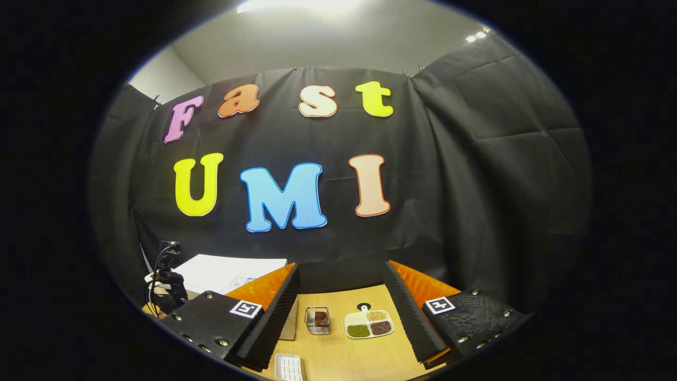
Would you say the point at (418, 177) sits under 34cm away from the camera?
no
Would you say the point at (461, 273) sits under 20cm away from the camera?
no
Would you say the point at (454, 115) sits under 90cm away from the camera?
yes
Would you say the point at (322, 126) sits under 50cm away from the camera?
no
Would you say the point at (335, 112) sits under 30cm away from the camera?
no
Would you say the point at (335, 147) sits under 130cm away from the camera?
yes
